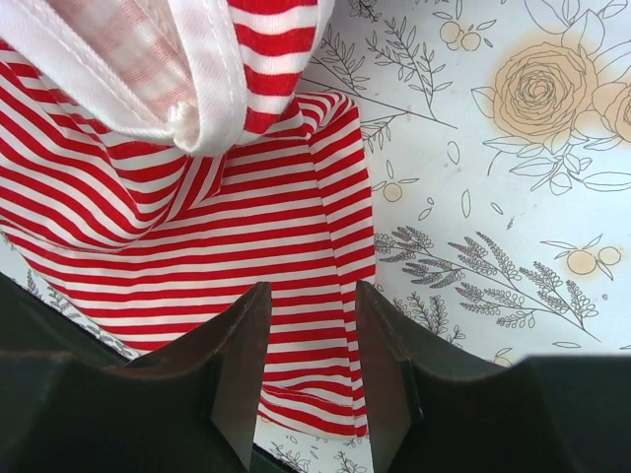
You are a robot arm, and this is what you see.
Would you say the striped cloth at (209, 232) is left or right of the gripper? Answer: Left.
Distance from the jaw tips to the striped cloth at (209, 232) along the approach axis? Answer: 0.06 m.
